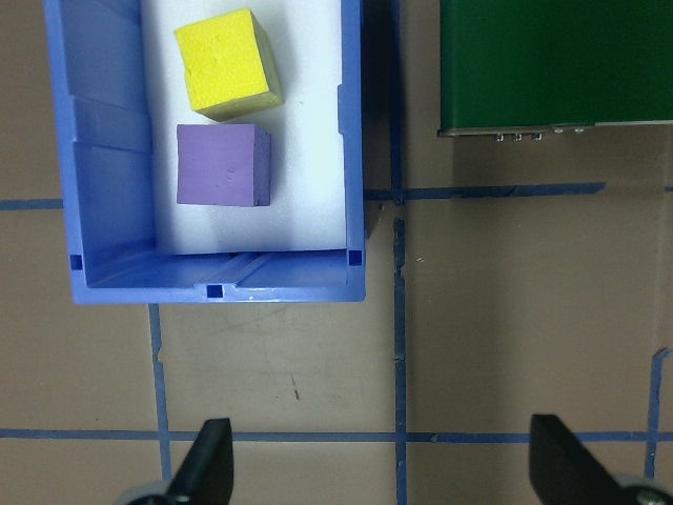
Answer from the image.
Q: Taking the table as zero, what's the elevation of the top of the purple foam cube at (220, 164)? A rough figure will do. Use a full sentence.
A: The top of the purple foam cube at (220, 164) is 9cm above the table.
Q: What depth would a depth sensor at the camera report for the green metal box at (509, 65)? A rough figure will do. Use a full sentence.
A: Seen from the camera, the green metal box at (509, 65) lies at a depth of 36cm.
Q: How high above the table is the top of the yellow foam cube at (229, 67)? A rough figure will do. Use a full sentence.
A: Measured up from the table, the highest point of the yellow foam cube at (229, 67) is at 9cm.
